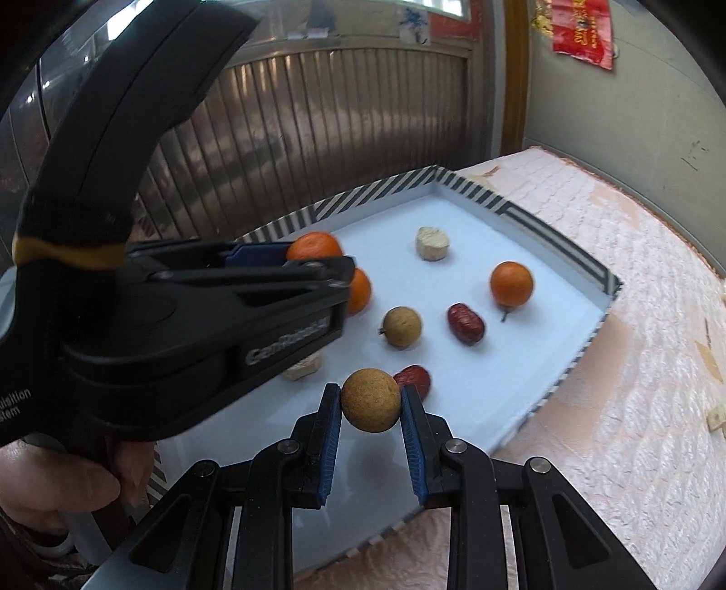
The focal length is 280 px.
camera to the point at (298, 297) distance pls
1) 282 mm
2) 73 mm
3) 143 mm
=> 2
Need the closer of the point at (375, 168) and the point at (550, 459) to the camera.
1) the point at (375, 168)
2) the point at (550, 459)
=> 2
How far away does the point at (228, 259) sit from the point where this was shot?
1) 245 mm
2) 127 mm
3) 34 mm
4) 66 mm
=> 2
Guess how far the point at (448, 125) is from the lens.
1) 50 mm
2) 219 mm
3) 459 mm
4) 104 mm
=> 3
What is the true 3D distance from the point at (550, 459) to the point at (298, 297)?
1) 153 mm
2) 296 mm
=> 1
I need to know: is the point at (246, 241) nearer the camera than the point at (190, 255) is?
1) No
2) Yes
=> 1
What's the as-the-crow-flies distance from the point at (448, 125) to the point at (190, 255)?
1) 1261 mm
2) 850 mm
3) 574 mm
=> 3
